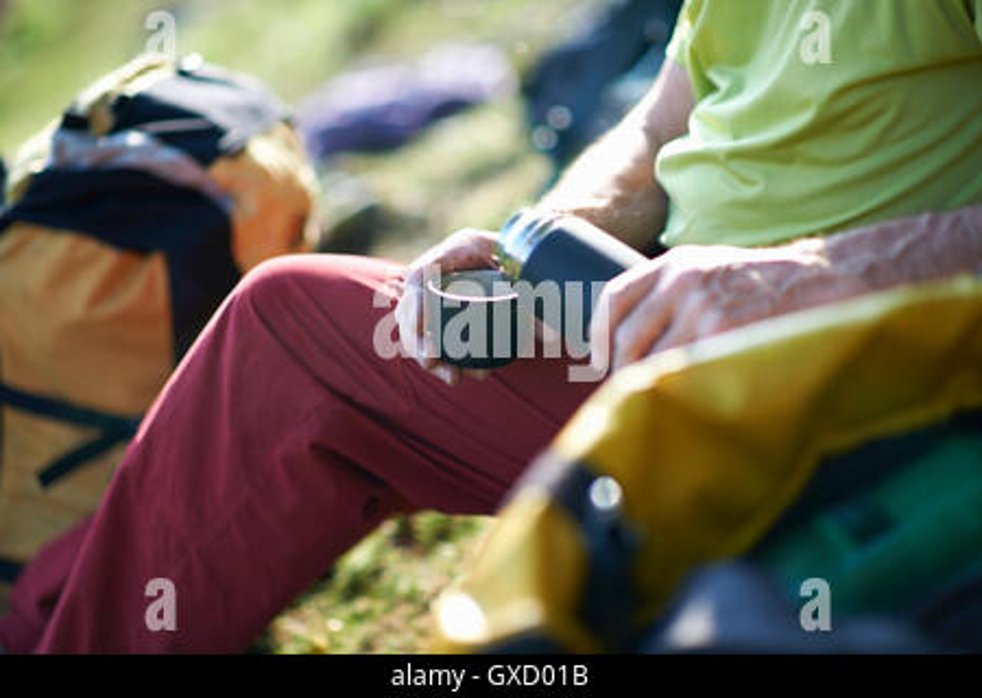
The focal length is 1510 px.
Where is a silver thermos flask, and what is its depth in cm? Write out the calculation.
Position in the image: (564, 262)
Edges: (505, 223), (601, 289)
Apparent size = √((601 - 505)² + (289 - 223)²) = 116 px
Real size ≈ 9.8 cm
Distance from the camera = focal length · real size / apparent size = 1510 · 9.8 / 116 = 127.6 cm
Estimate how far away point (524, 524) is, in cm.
93.8
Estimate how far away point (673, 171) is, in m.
1.479
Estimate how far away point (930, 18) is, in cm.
124.9
